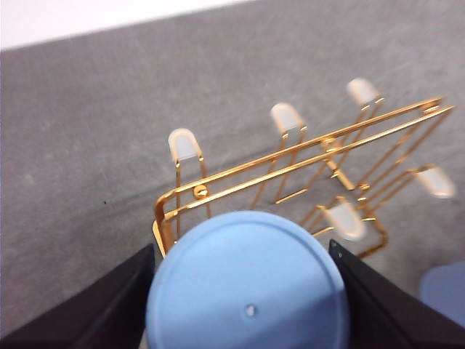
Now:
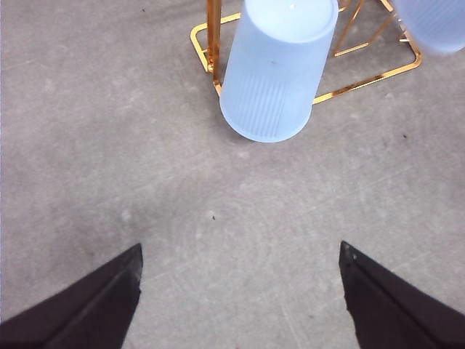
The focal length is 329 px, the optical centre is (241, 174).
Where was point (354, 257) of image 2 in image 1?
on the gripper
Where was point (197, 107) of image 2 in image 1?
hidden
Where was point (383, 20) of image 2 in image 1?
[344, 198]
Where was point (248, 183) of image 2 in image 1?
out of view
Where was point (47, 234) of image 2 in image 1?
out of view
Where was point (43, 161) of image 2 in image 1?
out of view
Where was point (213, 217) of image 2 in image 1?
out of view
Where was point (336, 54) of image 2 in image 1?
hidden
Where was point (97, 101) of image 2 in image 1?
hidden
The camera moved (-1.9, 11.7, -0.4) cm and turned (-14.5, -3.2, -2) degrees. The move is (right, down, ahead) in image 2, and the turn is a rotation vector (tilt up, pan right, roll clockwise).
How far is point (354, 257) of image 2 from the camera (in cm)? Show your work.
Same point in image 1: it moves with the camera, so can't triangulate
Depth by eye ~ 11.4 cm
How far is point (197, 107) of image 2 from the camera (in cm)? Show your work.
Same point in image 1: hidden, so can't triangulate
Depth by eye ~ 34.5 cm
